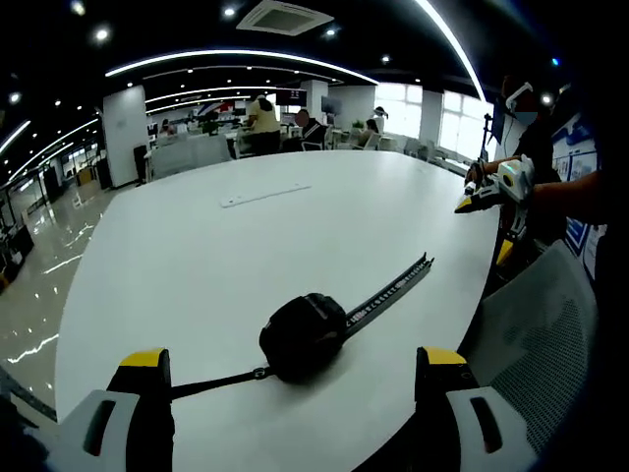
> what is distance of the surface at column 351, row 267 to the camera
In millimetres, please. Roughly is fine. Return JSON.
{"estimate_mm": 334}
> Tell me the distance between the camera and the surface at column 181, row 192. In millimetres, please. Roughly is fine. Return JSON.
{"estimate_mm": 626}
> The surface at column 234, row 256 is how far from the camera in millimetres? Roughly is fine. Return JSON.
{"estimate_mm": 350}
> Please determine how far apart the surface at column 351, row 267 and the surface at column 368, row 287 are. In millimetres, please. Roughly is fine. Return JSON.
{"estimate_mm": 48}
> distance from camera to the surface at column 368, row 287 in millimetres? Roughly is fine. Return JSON.
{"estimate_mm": 298}
> Does the surface at column 358, row 92 lie farther from the camera than the surface at column 387, row 368? Return JSON.
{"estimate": true}
> Give the depth of the surface at column 260, row 323 relative to the camera. In millimetres, please. Roughly is fine. Return JSON.
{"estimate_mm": 246}
